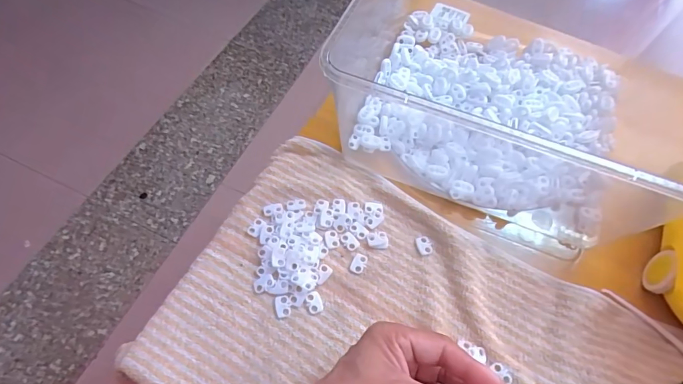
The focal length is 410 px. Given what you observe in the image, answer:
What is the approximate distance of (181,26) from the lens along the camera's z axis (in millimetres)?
1618

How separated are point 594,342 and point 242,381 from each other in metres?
0.29

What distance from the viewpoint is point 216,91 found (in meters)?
1.15

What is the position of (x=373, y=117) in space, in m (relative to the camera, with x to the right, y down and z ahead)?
(0.033, -0.079, 0.436)

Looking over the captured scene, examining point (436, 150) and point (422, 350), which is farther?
point (436, 150)

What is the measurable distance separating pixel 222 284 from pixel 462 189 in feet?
0.79

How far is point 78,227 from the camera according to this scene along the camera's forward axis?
2.968ft

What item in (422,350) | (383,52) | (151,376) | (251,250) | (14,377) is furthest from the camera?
(14,377)

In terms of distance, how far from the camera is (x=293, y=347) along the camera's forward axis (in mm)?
335

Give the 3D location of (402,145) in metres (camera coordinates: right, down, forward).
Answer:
(0.064, -0.049, 0.435)

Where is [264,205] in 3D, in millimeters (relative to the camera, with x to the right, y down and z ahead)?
(-75, 13, 398)

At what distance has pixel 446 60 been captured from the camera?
49.4cm

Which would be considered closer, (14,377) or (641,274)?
(641,274)

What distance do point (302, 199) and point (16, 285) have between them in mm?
793

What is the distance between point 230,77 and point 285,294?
3.122 feet

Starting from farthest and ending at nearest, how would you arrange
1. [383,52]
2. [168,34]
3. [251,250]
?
[168,34] > [383,52] > [251,250]

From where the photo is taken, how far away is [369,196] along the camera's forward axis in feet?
1.34

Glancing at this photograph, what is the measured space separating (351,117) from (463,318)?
222 mm

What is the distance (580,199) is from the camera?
0.41 m

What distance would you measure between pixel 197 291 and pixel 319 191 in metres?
0.14

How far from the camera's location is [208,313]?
13.55 inches

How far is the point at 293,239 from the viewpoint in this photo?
1.232 ft

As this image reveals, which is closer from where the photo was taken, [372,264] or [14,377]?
[372,264]
